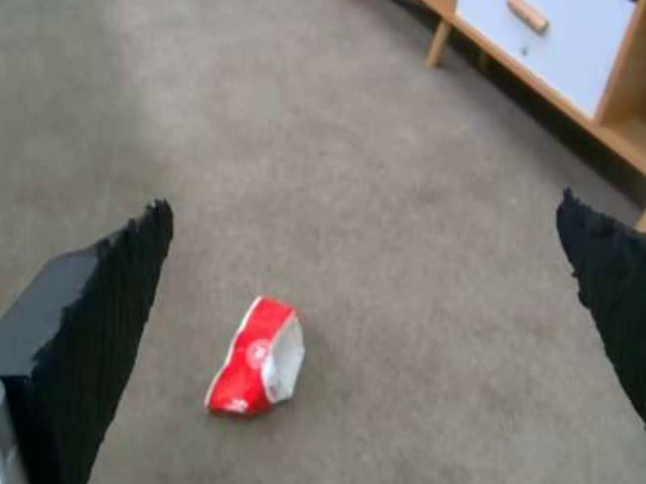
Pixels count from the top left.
(1) Estimate the camera's range to the spot at 26,12. Round it. Tell me briefly.
Solution: About 1.31m.
(2) How far would I have to move to get from the spot at 65,378 to the spot at 160,429 in a straight line? Round it. Tell me briefly.
Solution: Roughly 0.59m in a straight line.
(3) Find the distance between the spot at 172,434 and the camera. Round it. Tell me briefly.
Solution: It's about 0.62m away.
(4) From where the camera is, is the spot at 65,378 the more distant one compared to the spot at 486,463?
Solution: No
(5) How far does the camera sit from the spot at 160,429? Round it. Tell me briefly.
Solution: Looks like 0.62m.
